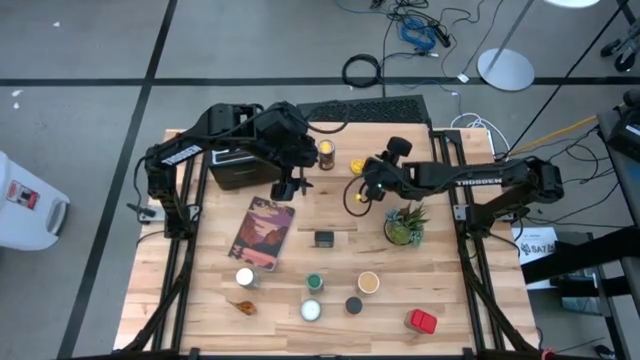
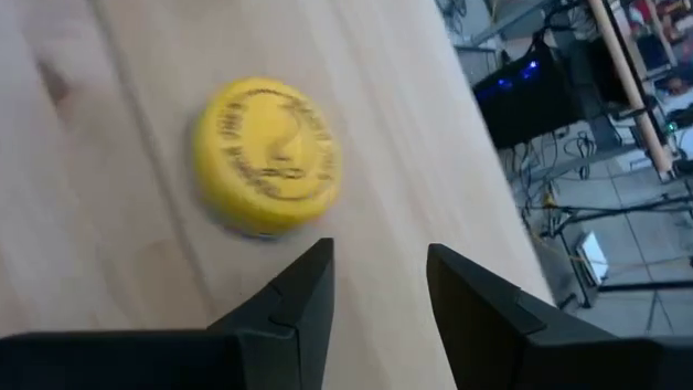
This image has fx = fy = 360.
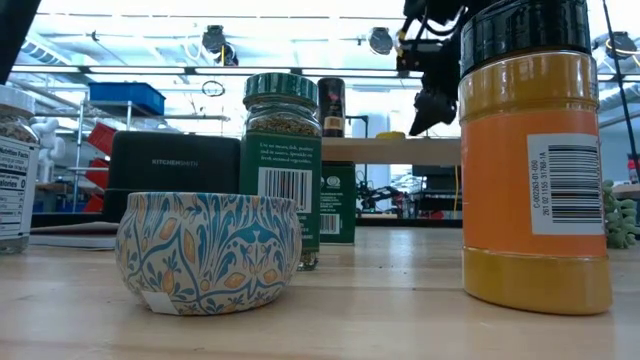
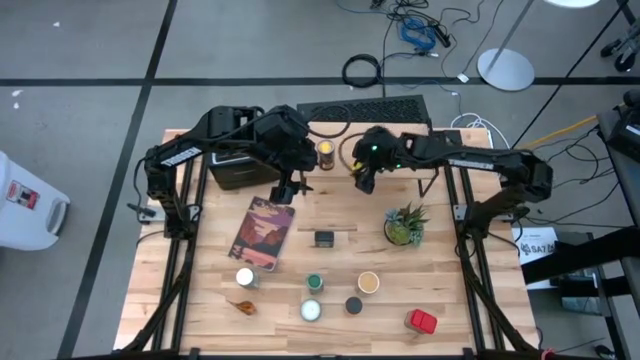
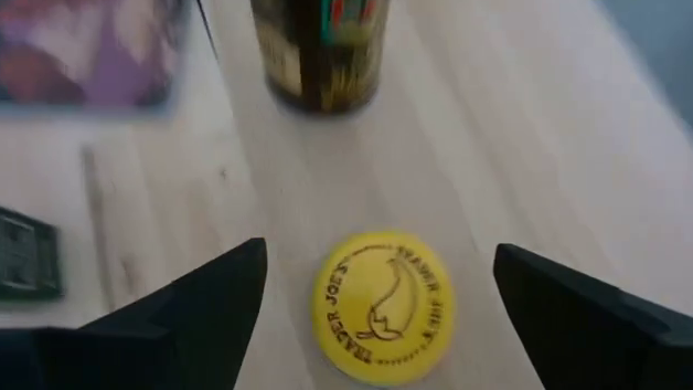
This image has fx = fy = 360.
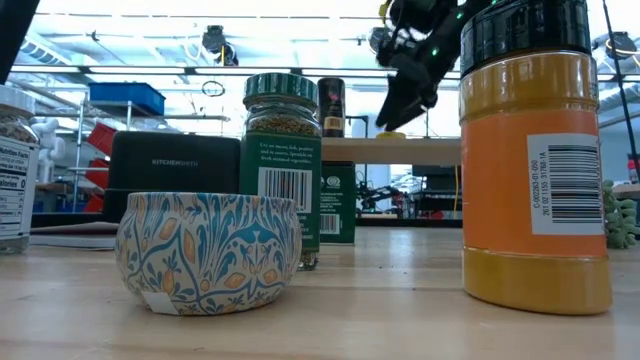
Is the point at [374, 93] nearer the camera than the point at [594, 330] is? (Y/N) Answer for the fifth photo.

N

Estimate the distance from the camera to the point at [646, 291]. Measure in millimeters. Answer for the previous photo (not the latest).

286mm

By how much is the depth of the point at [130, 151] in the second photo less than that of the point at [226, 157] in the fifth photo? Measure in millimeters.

67mm

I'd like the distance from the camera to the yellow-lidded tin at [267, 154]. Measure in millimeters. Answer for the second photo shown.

103mm

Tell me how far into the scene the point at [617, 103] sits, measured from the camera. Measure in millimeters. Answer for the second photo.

1855mm

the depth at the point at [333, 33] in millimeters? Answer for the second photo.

158mm

